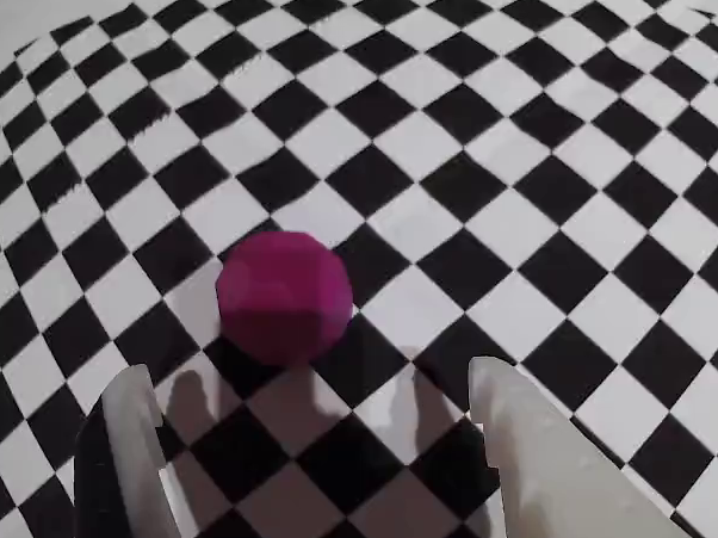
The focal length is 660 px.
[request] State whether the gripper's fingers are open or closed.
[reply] Open
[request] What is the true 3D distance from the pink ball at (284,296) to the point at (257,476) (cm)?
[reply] 4.8
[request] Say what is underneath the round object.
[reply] The round object is on a black-and-white checkered surface.
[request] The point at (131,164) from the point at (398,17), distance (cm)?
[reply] 11.3
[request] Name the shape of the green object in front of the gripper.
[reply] It's magenta, not green; it looks round.
